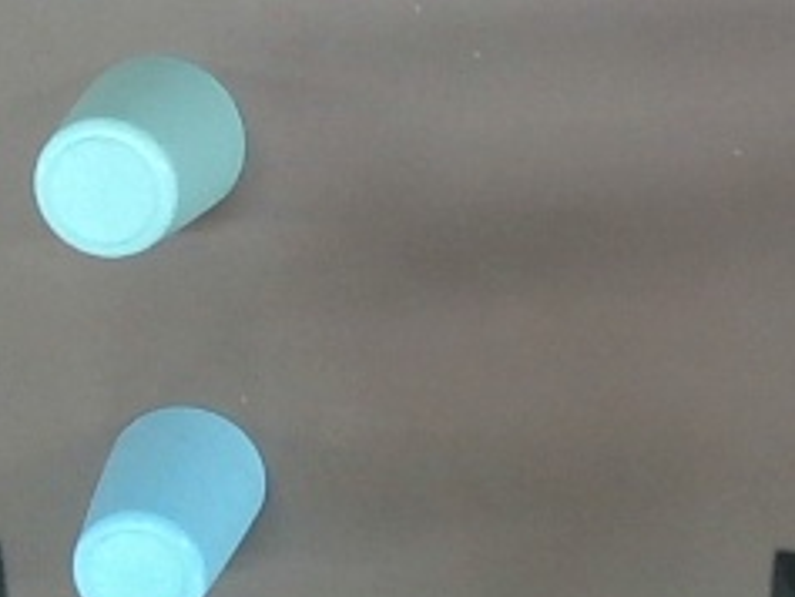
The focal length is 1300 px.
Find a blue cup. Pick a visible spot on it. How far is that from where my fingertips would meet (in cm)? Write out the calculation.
Where the fingertips would meet: at (402, 581), depth ≈ 16.4 cm
Blue cup: at (179, 498), depth ≈ 55.1 cm
Forward = object depth − fingertip depth = 55.1 − 16.4 = 38.7 cm
Right of the fingertips ≈ -12.0 cm
Down from the fingertips ≈ 10.6 cm
Straight-line distance = √(forward² + right² + down²) = √(38.7² + (-12.0)² + 10.6²) = 41.9 cm
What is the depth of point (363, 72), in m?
0.57
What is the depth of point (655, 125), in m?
0.58
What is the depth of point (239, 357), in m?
0.61
